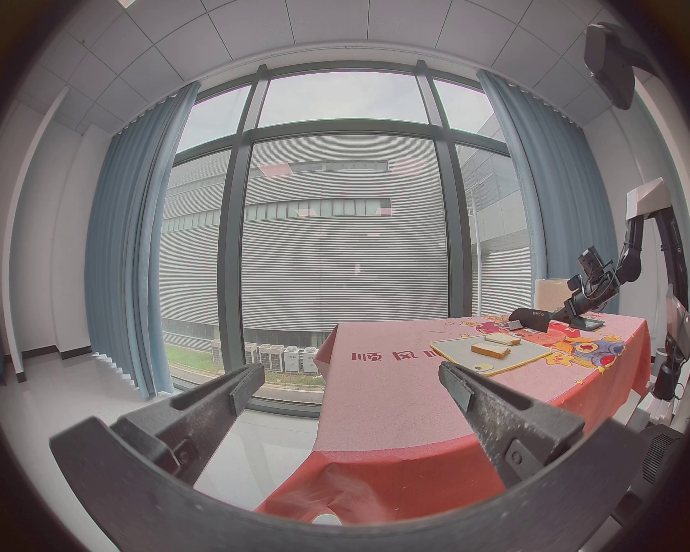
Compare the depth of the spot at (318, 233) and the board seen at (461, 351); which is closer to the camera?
board seen at (461, 351)
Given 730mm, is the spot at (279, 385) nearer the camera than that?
no
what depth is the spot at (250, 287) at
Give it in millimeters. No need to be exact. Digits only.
1169
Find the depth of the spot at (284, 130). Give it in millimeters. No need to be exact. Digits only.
1123
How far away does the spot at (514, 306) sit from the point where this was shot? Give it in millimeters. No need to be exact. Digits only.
1105
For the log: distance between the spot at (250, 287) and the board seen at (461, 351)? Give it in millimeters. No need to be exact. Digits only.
1196
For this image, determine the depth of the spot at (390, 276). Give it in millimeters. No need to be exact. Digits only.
1151
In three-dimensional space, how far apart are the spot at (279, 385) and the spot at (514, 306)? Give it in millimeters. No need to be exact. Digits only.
1817
